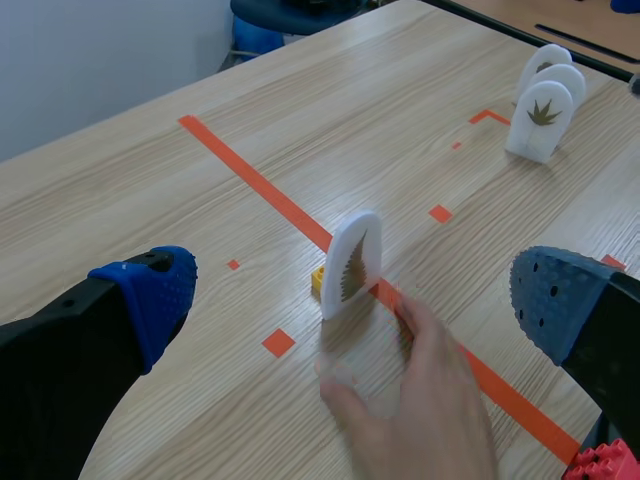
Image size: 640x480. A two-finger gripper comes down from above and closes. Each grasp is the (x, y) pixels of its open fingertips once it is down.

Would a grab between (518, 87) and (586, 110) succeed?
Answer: Yes

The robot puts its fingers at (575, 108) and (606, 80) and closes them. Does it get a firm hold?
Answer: No

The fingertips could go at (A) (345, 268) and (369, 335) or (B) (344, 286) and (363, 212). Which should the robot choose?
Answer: B

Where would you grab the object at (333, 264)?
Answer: [[307, 265], [400, 228]]

